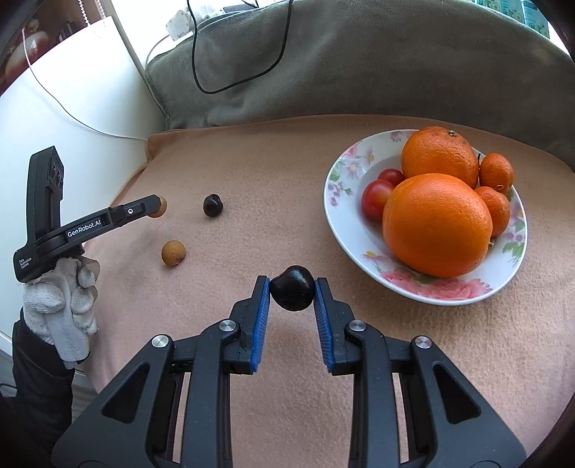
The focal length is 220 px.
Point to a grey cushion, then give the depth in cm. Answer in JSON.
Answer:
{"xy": [359, 61], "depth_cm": 19.0}

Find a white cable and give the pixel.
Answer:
(76, 119)

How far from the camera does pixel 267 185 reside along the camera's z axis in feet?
0.803

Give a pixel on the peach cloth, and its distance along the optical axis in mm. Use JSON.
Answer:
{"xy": [270, 162], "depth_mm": 269}

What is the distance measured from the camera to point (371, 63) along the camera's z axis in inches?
7.36

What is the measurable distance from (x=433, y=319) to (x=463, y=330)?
0.025 meters

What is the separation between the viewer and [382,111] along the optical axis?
0.785 feet

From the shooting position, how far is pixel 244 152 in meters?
0.302

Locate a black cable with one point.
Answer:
(237, 83)

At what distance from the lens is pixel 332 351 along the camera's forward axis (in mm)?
67

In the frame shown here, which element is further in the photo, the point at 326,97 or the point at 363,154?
the point at 326,97

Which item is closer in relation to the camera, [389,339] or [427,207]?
[389,339]

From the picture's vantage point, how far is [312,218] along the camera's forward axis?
199mm

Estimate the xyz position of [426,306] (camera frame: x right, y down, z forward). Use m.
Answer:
(0.093, 0.054, 0.123)

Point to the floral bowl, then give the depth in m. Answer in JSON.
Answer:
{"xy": [336, 202], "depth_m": 0.169}

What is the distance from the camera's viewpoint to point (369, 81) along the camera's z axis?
207 millimetres

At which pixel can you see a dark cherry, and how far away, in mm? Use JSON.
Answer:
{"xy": [292, 288], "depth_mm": 110}

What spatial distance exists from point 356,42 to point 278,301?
0.262 metres

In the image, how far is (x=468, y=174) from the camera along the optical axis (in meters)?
0.122

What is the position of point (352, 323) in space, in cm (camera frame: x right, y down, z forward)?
(2.4, 3.7, 7.7)

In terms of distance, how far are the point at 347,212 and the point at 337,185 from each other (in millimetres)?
28

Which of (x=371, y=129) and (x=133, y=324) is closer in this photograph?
(x=133, y=324)
